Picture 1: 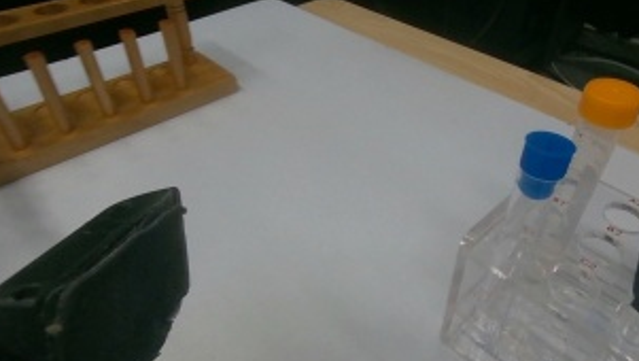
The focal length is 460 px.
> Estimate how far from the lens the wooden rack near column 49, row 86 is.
I'd estimate 32.7 cm.
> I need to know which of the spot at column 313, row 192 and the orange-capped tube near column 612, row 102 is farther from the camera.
The spot at column 313, row 192 lies farther out.
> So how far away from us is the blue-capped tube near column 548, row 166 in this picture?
14.3 cm, roughly.
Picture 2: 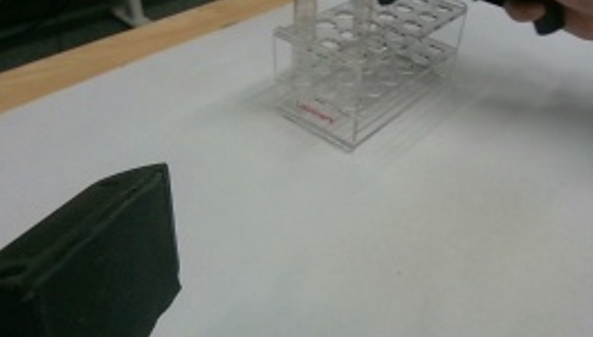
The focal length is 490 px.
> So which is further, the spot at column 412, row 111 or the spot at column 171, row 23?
That's the spot at column 171, row 23.
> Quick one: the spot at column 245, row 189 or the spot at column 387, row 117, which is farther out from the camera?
It would be the spot at column 387, row 117.
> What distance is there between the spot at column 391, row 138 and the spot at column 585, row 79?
Looks like 23.1 cm.
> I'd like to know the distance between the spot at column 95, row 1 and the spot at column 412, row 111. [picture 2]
roughly 197.4 cm
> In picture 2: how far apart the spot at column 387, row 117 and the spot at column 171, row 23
Around 30.3 cm.
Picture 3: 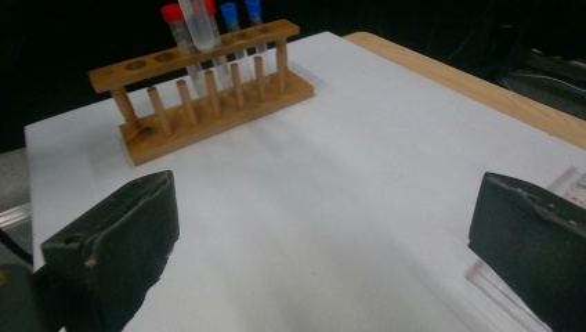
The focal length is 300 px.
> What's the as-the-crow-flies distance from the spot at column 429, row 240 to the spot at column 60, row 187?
36.1 cm
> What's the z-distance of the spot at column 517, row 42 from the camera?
132.4 cm from the camera.
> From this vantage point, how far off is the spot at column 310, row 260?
It's 23.9 cm away.
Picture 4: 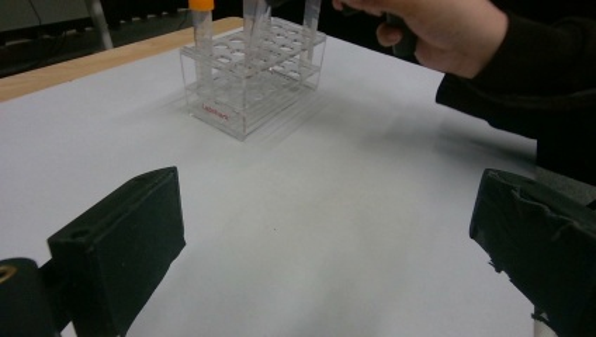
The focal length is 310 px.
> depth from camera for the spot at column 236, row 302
19.2 cm, roughly.
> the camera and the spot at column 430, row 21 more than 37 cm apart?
nope
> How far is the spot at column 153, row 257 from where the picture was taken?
That's 7.5 cm.
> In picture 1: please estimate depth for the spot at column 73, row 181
32.8 cm or so.
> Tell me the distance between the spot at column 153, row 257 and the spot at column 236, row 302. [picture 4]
Around 13.2 cm.
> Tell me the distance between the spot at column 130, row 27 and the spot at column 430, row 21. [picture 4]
Straight line: 235.5 cm.
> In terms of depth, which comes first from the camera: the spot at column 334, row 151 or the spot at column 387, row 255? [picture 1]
The spot at column 387, row 255, by the look of it.
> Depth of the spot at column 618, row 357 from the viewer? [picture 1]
Approximately 14.0 cm.
